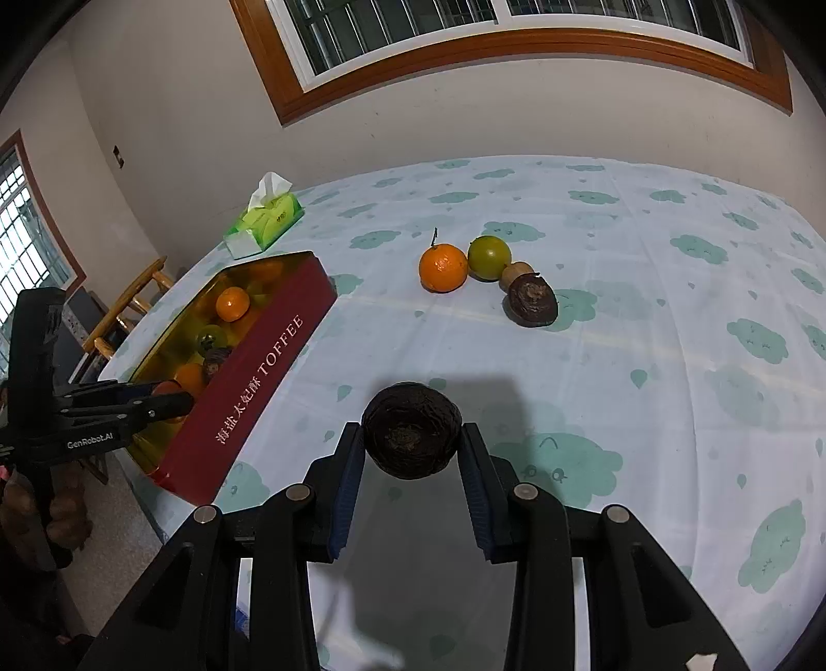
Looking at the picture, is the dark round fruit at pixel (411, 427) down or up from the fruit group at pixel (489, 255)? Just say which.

Down

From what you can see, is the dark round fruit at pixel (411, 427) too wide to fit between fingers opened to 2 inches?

No

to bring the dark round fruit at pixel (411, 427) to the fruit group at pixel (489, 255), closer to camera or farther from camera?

Farther

